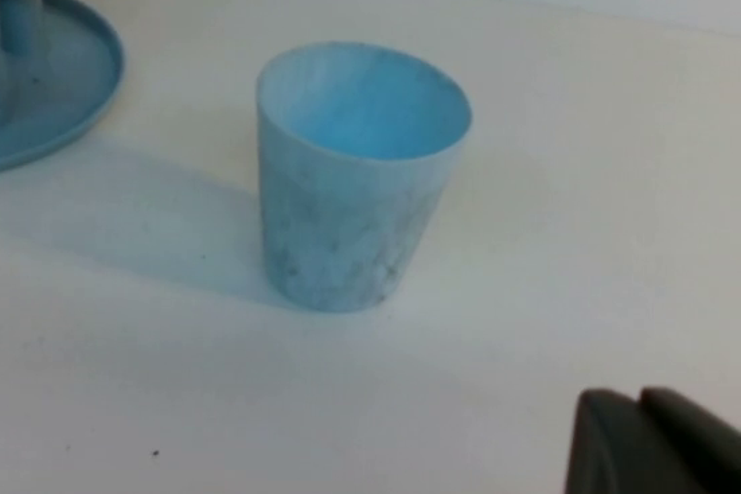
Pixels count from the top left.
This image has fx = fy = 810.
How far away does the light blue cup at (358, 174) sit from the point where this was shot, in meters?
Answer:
0.274 meters
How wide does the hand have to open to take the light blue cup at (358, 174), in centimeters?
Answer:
6.9 centimeters
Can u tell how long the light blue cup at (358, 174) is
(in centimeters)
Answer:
10.7 centimeters
